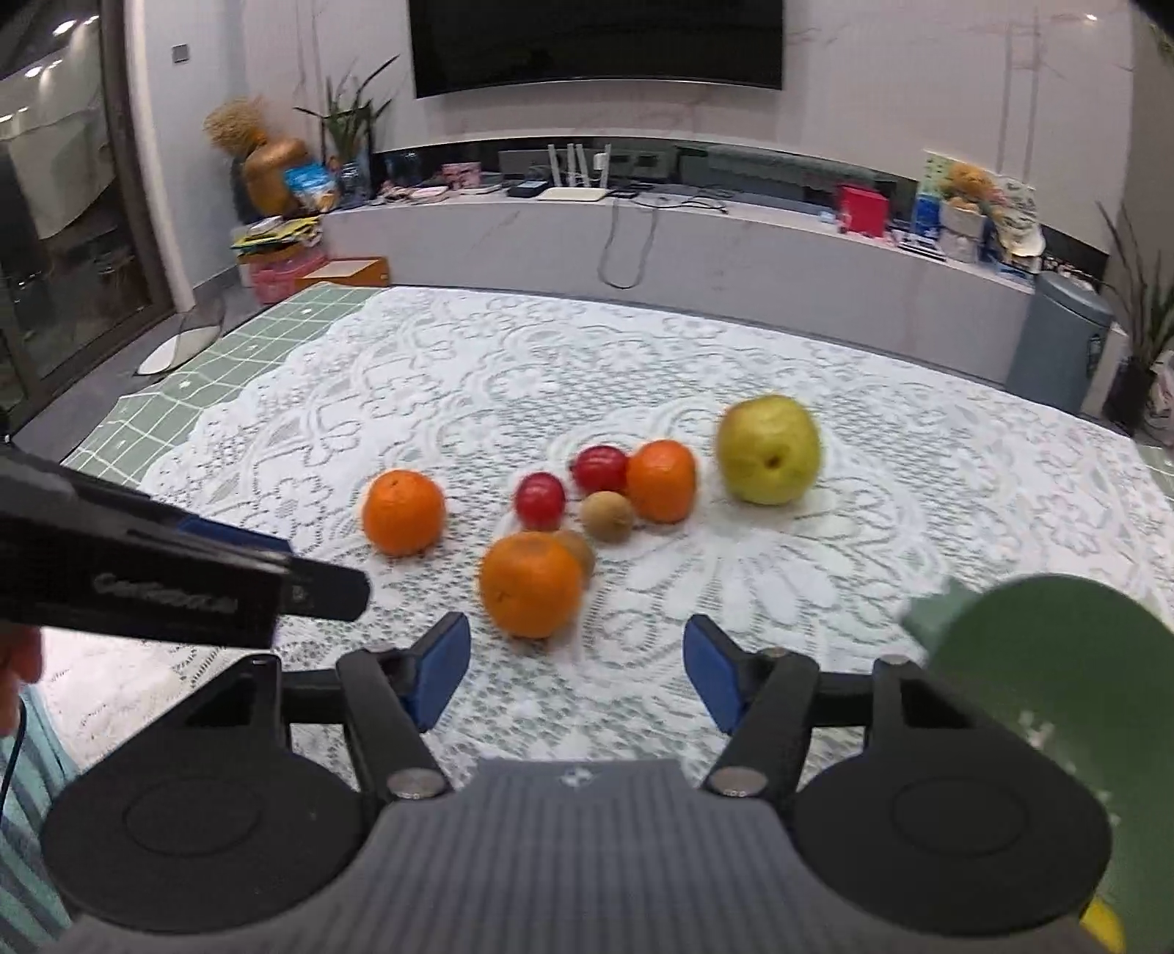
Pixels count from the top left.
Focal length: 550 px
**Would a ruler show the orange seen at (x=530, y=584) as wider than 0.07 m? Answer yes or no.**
no

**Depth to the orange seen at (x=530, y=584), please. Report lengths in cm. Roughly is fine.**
23 cm

